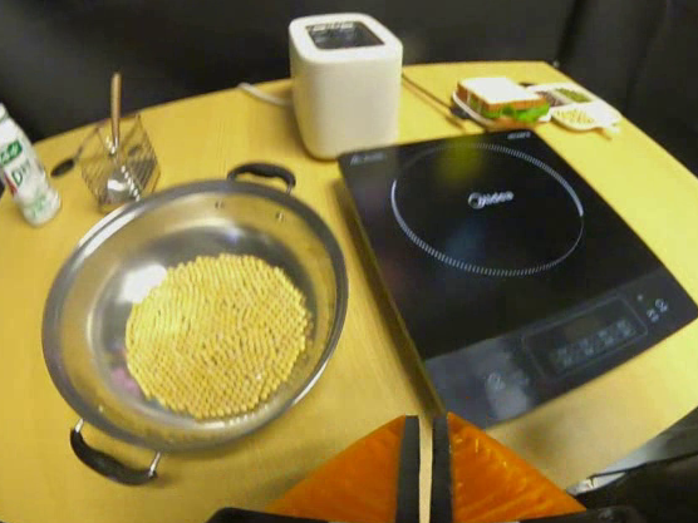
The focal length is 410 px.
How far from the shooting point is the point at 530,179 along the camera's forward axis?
0.375 m

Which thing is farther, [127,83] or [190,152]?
[127,83]

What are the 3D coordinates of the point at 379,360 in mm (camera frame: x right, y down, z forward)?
(22, 91, 320)

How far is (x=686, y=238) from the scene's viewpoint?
1.198 ft

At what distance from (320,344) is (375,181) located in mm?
194

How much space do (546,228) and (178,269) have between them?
1.153 feet

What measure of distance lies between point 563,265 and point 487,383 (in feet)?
0.443

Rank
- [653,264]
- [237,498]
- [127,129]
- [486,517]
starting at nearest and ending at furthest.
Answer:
[486,517], [237,498], [653,264], [127,129]

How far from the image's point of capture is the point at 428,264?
1.046 ft

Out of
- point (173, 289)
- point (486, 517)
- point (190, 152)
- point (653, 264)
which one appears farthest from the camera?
point (190, 152)

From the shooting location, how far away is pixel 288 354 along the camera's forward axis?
0.325m

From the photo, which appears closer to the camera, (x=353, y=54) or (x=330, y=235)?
(x=330, y=235)

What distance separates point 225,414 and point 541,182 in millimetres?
381

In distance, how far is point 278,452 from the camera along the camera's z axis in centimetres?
27.3

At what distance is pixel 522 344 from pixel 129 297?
0.350 metres

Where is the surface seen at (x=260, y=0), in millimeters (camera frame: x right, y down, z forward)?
(-208, -564, 627)

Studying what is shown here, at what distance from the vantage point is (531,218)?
338 mm

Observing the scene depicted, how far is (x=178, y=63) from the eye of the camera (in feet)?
2.257

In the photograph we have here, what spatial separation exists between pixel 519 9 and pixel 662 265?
86.7cm

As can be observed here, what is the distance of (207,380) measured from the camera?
311 millimetres

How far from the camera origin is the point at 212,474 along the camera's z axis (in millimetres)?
260

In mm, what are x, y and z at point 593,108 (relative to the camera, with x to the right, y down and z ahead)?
(402, -295, 549)

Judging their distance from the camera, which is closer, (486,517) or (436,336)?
(486,517)
